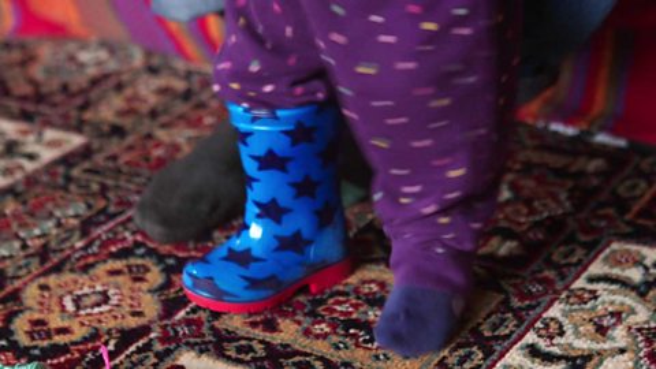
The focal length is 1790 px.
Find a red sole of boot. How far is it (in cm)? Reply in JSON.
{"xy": [283, 295], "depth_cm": 155.0}
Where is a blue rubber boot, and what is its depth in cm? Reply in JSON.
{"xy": [278, 213], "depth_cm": 153.6}
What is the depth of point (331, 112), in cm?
151.5
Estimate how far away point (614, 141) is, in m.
1.814
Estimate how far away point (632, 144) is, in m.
1.806
